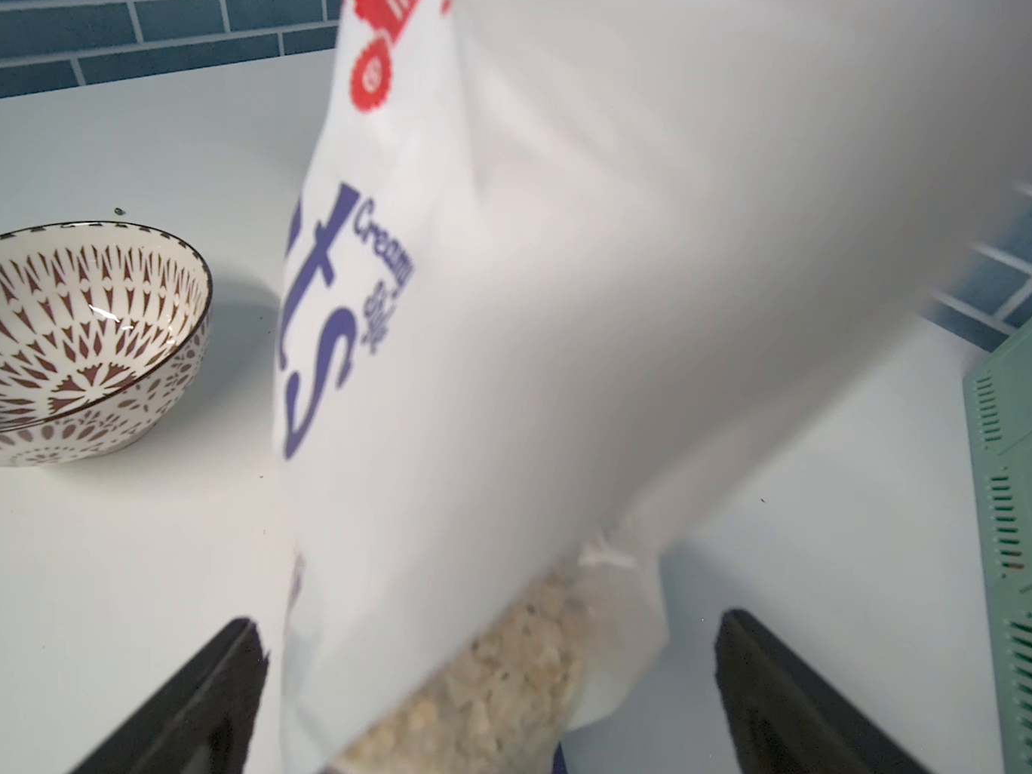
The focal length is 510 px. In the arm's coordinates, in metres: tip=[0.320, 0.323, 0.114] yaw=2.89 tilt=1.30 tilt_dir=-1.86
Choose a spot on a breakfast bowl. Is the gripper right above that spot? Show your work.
Breakfast bowl: at (23, 357)
Spot straight below the gripper: (438, 760)
Offset right in the image: about -0.198 m
Offset up in the image: about 0.130 m
Image right, in the arm's axes = (cos(yaw), sin(yaw)) = (cos(2.89), sin(2.89)) = (-0.969, 0.249)
Image up, in the arm's axes = (-sin(yaw), cos(yaw)) = (-0.249, -0.969)
Move = offset right * image right + offset up * image up = -0.198 * (-0.969, 0.249) + 0.130 * (-0.249, -0.969) = (0.159, -0.175) m
Target = tip + move = (0.320, 0.323) + (0.159, -0.175) = (0.479, 0.148) m
Length of the move = sqrt(0.159^2 + (-0.175)^2) = 0.236 m
Lined up (within 0.02 m)? 0.236 >= 0.02, so no
